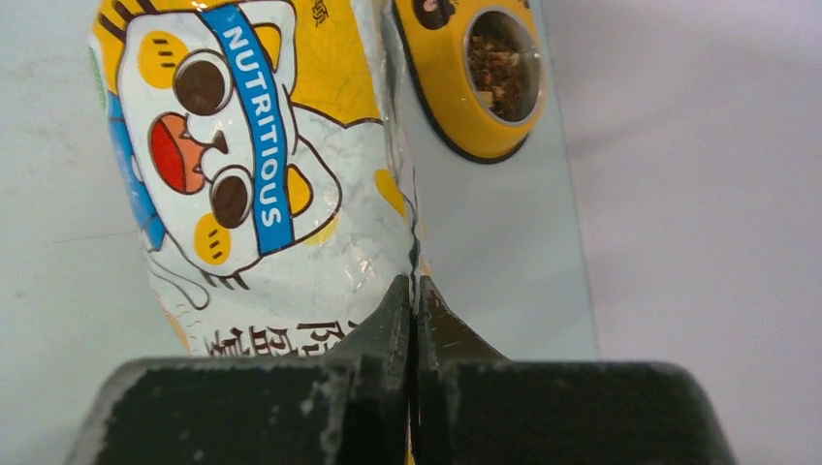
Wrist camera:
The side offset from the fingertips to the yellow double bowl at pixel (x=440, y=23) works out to 2.8 cm to the right.
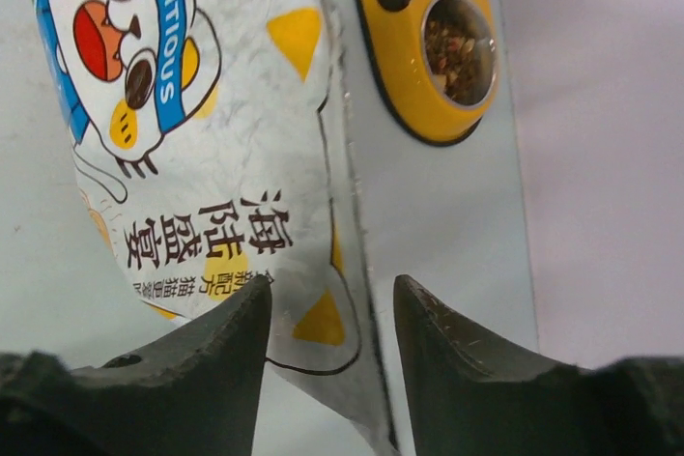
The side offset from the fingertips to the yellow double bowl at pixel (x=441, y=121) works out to 13.4 cm to the right.
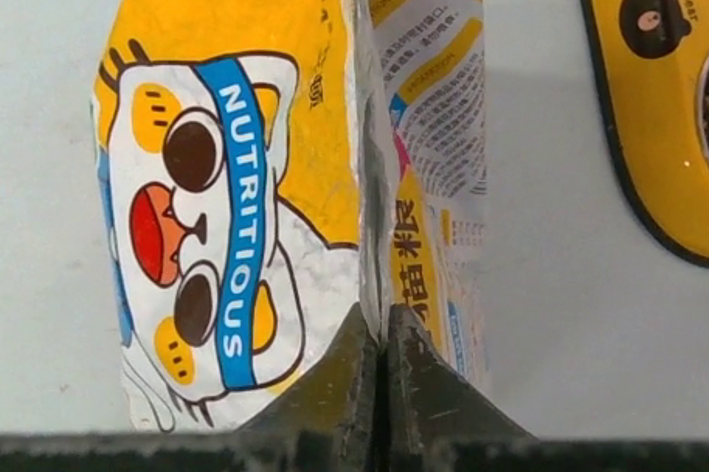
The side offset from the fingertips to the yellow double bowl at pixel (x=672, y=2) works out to 19.1 cm to the right.
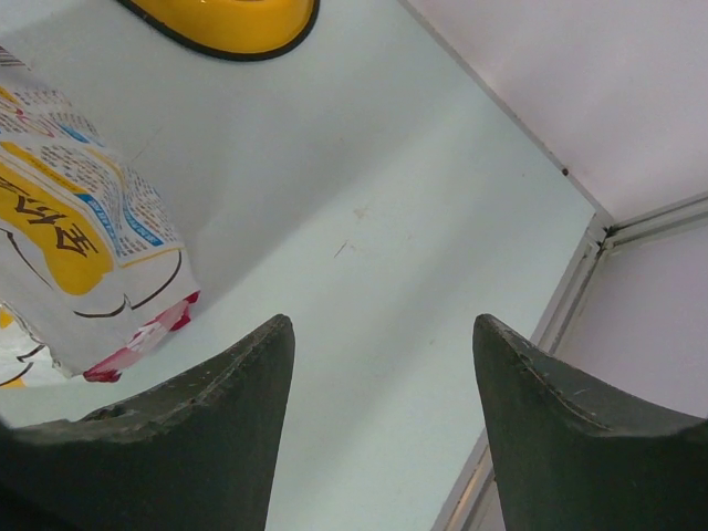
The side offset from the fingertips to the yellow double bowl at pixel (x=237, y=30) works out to 14.6 cm to the left.
